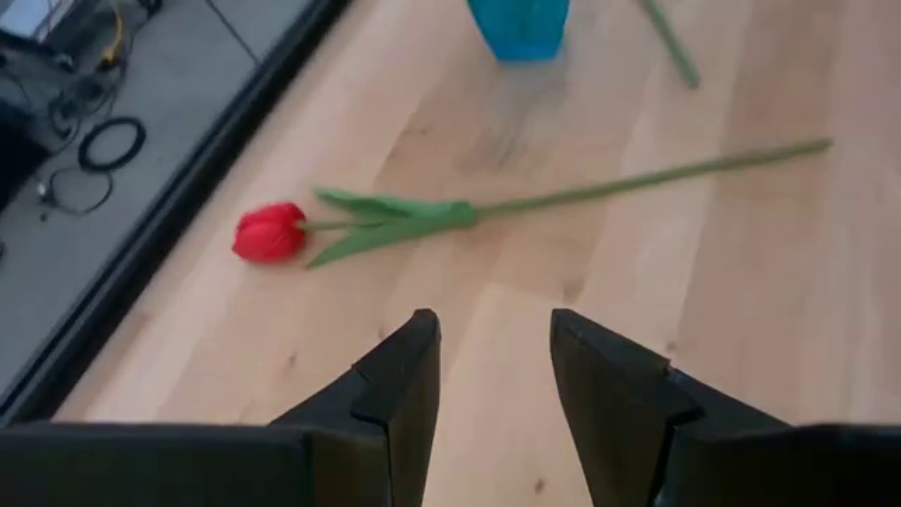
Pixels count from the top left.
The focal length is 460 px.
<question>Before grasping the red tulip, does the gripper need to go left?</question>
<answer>yes</answer>
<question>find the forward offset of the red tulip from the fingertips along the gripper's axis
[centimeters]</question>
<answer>About 15.0 cm, forward only.</answer>
